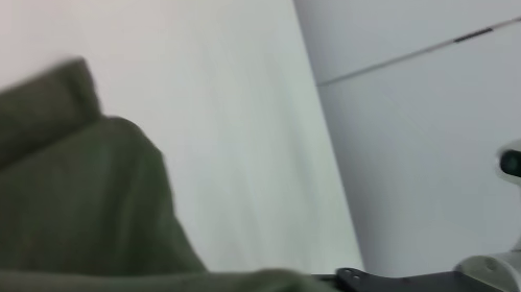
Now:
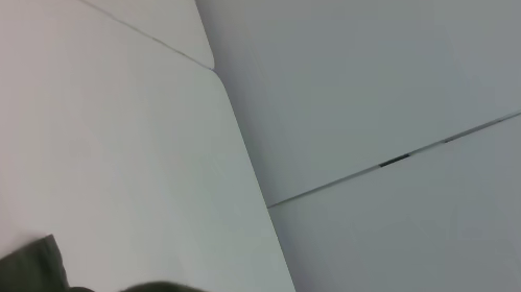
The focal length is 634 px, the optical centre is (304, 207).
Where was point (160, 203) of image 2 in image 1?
[181, 74]
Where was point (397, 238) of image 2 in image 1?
[465, 130]
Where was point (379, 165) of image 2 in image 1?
[453, 40]
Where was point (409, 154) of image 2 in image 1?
[491, 28]
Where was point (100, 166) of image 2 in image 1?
[101, 19]
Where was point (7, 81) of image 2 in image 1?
out of view
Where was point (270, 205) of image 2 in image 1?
[320, 84]
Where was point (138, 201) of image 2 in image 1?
[152, 70]
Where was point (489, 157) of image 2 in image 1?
out of view
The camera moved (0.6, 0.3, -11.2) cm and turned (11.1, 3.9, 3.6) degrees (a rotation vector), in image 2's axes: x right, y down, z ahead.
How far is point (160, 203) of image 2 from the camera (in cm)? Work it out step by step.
Same point in image 1: (181, 74)
Lens distortion: small
Corrected for the turn = (181, 74) rotated by (-11.1, -3.9, -3.6) degrees = (134, 207)
Disparity in x = 134 − 160 = -26 px
Pixels from centre = 134 − 304 = -170 px
Depth = (focal length × move right − pixels from centre × move ahead) / disparity = (634 × 0.6 − (-170) × (-11.2)) / (-26) = (380.4 − 1904) / (-26) = -1523.6 / (-26) = 58.6 cm
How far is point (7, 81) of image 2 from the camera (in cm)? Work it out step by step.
Same point in image 1: out of view, so can't triangulate
Depth ≈ 43.4 cm
